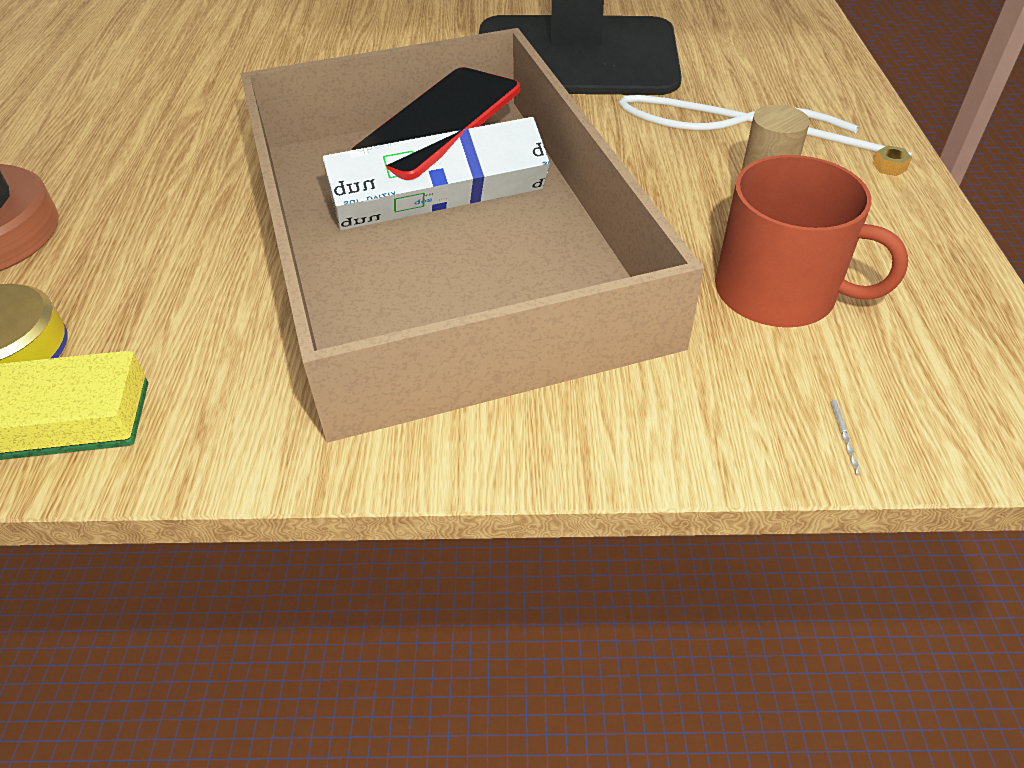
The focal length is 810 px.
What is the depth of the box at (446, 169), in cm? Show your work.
True size ≈ 18.1 cm
Edge pixels: (330, 193), (544, 150)
Size in pixels = √((544 - 330)² + (193 - 150)²) = 218 px
Depth = focal length · true size / size in pixels = 810 · 18.1 / 218 = 67.3 cm
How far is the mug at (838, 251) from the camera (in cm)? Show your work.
True size ≈ 12.3 cm
Edge pixels: (726, 227), (907, 266)
Size in pixels = √((907 - 726)² + (266 - 227)²) = 185 px
Depth = focal length · true size / size in pixels = 810 · 12.3 / 185 = 53.9 cm
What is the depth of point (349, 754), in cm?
124.0
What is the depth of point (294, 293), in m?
0.52
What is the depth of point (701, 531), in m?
0.51
